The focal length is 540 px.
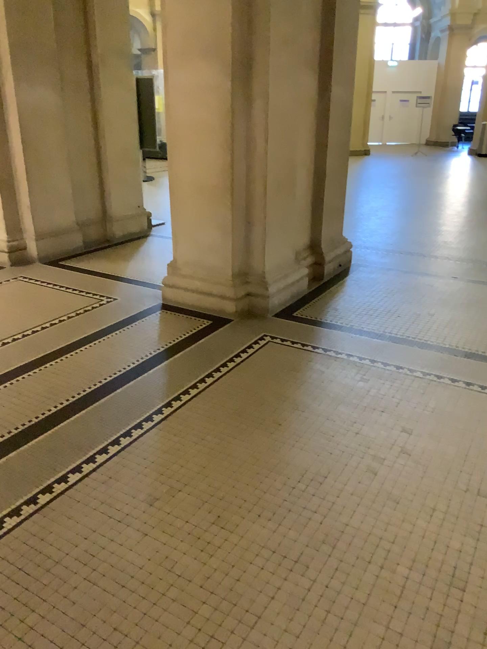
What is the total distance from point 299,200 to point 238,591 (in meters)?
3.20

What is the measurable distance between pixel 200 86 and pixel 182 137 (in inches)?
14.8

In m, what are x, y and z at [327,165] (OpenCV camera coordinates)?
(0.71, -1.28, 4.52)

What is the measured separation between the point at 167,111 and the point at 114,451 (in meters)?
2.55

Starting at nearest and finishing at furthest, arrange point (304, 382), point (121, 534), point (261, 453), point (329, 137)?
1. point (121, 534)
2. point (261, 453)
3. point (304, 382)
4. point (329, 137)

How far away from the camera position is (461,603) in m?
1.73

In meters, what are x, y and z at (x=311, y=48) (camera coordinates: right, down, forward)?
(0.52, -2.01, 4.01)

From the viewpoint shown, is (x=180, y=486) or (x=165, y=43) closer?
(x=180, y=486)

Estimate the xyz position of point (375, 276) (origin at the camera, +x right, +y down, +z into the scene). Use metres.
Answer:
(1.22, -0.38, 4.95)

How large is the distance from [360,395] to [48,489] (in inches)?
65.4

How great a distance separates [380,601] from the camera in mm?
1738

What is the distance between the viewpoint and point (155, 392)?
3.00 m

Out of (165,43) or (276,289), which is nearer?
(165,43)

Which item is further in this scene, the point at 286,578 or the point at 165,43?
the point at 165,43

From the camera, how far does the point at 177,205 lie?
4180mm

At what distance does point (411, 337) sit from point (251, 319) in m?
1.15

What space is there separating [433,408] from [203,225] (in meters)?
2.14

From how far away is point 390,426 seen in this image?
8.84 ft

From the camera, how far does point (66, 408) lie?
283cm

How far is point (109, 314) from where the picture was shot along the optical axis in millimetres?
4086

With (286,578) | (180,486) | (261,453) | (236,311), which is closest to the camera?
(286,578)

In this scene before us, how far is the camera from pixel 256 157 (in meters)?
3.88

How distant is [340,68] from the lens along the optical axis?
15.0 ft
